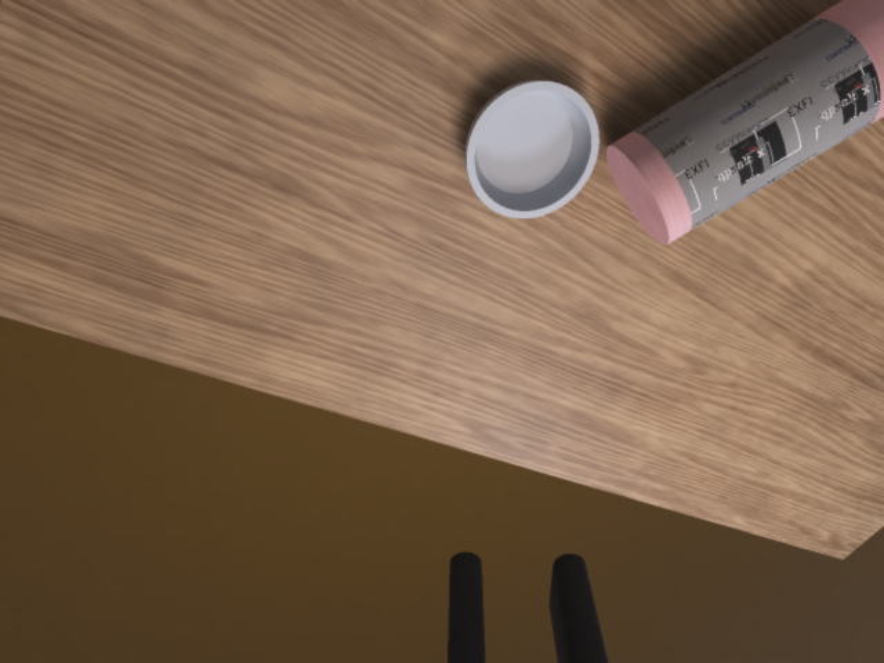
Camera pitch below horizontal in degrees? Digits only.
54
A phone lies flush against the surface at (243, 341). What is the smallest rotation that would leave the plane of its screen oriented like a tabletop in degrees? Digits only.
0
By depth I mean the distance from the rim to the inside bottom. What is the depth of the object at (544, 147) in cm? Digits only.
1.7
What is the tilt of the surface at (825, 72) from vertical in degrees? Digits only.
50
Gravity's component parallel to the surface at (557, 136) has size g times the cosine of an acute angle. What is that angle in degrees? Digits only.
90
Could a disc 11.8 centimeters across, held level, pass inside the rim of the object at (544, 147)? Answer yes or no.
no
